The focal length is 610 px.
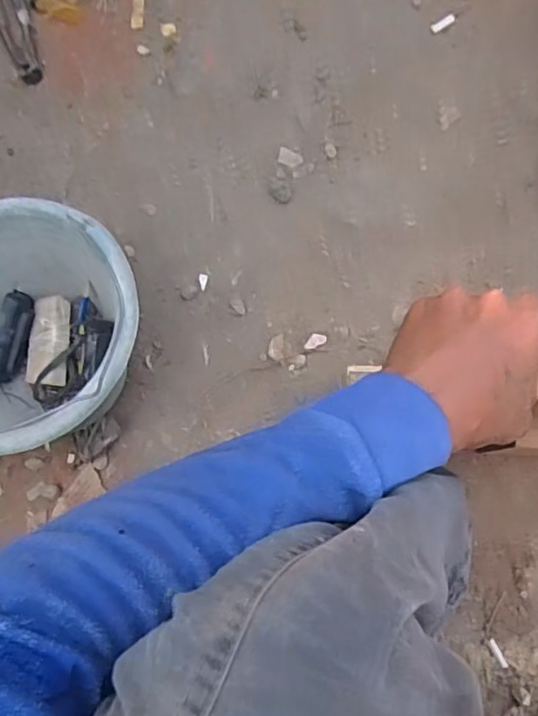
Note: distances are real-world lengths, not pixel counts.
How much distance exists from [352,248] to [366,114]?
15.9 centimetres

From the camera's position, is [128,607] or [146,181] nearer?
[128,607]

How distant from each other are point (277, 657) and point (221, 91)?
0.721 metres

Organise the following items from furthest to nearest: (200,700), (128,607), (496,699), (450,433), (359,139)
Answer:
(359,139) > (496,699) > (450,433) > (128,607) > (200,700)

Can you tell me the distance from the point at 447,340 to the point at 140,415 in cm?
43.0

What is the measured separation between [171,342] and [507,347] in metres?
0.438

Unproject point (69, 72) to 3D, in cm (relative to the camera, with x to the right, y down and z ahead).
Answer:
(-24.9, -35.3, 78.1)

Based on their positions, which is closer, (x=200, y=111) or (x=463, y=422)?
(x=463, y=422)

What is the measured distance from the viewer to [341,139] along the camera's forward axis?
73.4 centimetres

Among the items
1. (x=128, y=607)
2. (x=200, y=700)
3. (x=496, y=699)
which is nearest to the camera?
(x=200, y=700)

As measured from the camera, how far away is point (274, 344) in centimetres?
70.2

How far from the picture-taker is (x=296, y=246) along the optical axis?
2.370 feet

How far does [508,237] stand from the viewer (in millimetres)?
693

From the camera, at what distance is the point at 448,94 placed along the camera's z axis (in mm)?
734

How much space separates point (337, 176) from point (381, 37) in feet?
0.582

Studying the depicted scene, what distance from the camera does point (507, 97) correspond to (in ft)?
2.359

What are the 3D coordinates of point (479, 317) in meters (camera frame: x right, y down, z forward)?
(0.125, -0.023, 0.373)

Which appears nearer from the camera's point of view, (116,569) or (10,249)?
(116,569)

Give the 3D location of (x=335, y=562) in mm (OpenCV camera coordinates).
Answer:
(23, 71, 206)

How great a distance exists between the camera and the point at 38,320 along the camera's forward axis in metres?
0.686

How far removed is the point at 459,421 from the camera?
357mm

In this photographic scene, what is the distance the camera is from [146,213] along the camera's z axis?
743 mm

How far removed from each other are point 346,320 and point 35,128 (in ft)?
1.490
